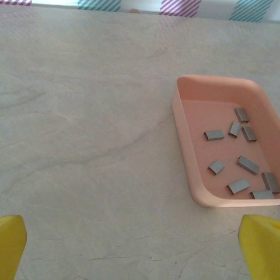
Q1. How far does the hand need to go straight ahead to be even with the salmon tray at column 186, row 140, in inches? No need to be exact. Use a full sentence.
A1. The approach-axis offset between the TCP and the salmon tray at column 186, row 140 is 7 inches.

Q2. Robot, how far are your fingertips from the staples at column 247, row 164, in inches? No need to be exact. Use a full sentence.
A2. The gap from the gripper tips to the staples at column 247, row 164 is around 10 inches.

Q3. so is the salmon tray at column 186, row 140 left of the tool tip or what
Yes or no?
A3. no

